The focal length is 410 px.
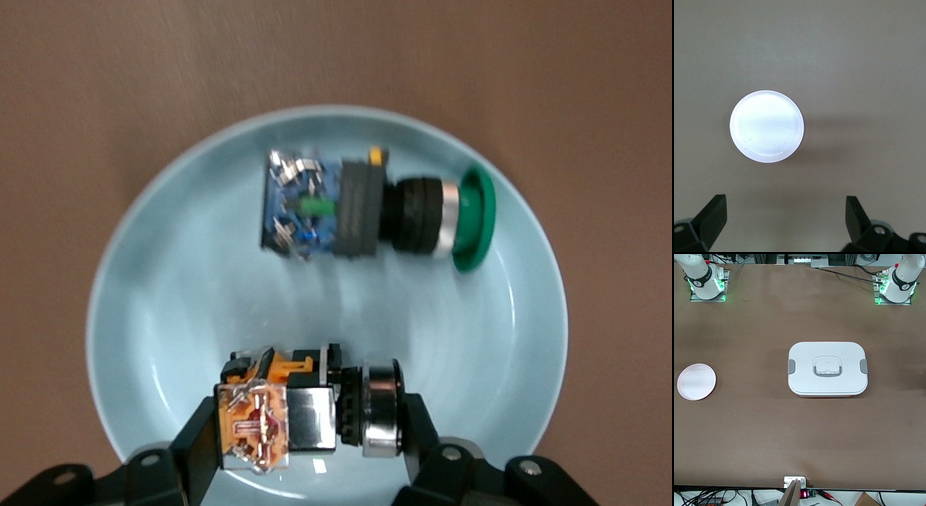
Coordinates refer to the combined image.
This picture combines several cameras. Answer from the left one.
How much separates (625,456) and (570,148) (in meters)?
0.150

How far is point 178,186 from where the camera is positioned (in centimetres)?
14.7

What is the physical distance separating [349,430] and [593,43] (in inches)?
7.06

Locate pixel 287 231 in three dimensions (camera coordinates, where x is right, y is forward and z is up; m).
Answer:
(-0.018, 0.138, 0.009)

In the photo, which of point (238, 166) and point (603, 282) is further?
point (603, 282)

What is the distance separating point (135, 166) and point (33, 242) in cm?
5.2

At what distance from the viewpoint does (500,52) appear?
0.530 ft

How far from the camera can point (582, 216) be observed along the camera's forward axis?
17.5 cm

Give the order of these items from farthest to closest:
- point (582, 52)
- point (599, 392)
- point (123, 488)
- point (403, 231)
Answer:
point (599, 392)
point (582, 52)
point (403, 231)
point (123, 488)

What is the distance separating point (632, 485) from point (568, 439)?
0.043 m

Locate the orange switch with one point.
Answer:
(304,406)

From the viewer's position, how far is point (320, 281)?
0.558 ft

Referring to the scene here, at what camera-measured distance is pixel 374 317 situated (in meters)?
0.174

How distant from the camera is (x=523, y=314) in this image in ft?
0.564

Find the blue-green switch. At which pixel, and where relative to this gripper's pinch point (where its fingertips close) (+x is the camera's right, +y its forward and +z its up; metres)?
(362,205), offset (0.018, -0.028, 0.079)

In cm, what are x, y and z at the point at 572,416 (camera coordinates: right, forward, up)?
(11.0, 19.1, -7.5)

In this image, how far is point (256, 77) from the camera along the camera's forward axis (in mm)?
158

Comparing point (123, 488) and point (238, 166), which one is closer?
point (123, 488)

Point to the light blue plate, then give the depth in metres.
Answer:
(158, 316), 0.167 metres

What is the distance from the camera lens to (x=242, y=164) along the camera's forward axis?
0.504ft
